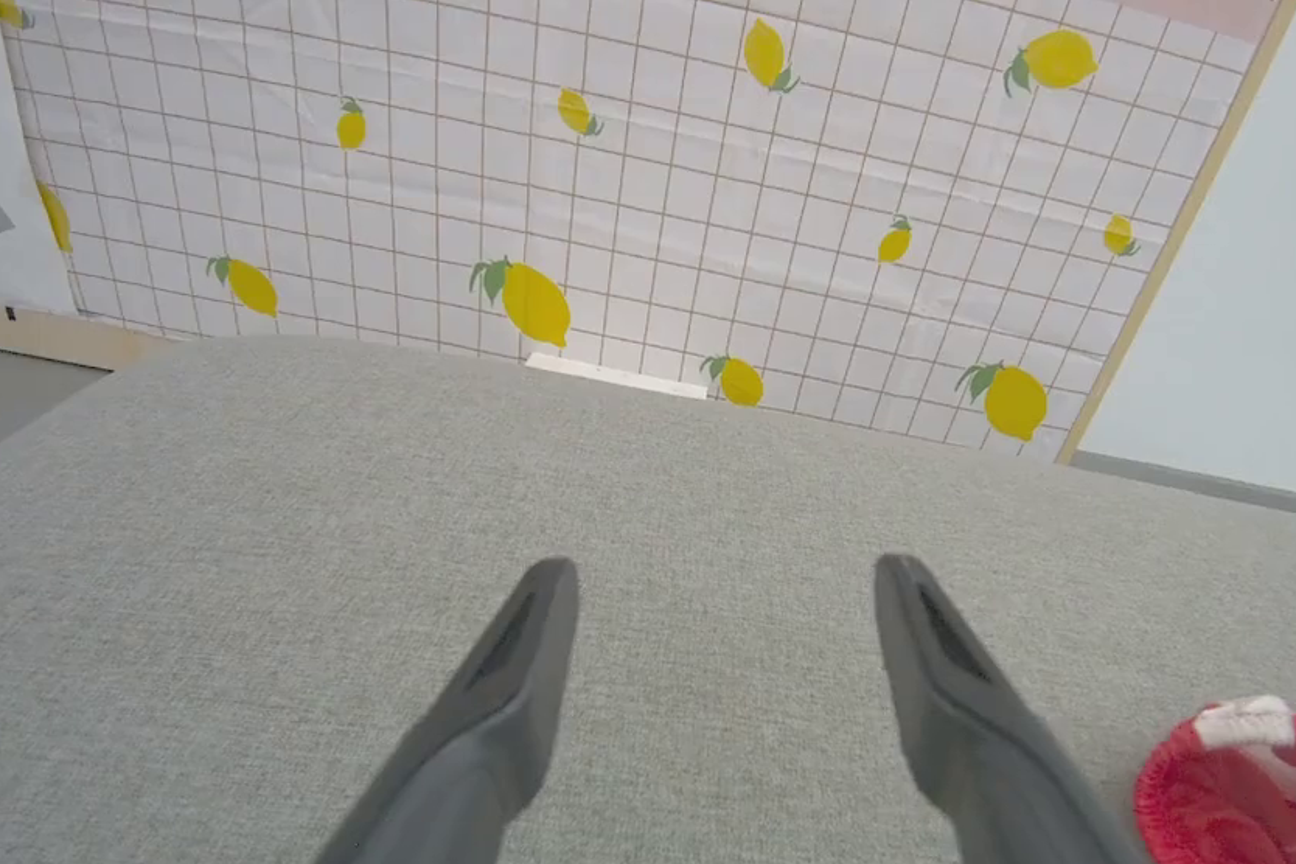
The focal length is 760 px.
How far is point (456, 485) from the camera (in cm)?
31.2
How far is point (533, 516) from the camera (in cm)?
30.2
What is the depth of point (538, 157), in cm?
80.4
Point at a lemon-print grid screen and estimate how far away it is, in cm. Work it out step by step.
Location: (636, 184)
Edge pixels: (70, 226), (1177, 226)
Span in the image = 1177 - 70 = 1107 px
True span: about 125.3 cm
Distance from the camera = focal length * true span / span in the image = 760 * 125.3 / 1107 = 86.0 cm
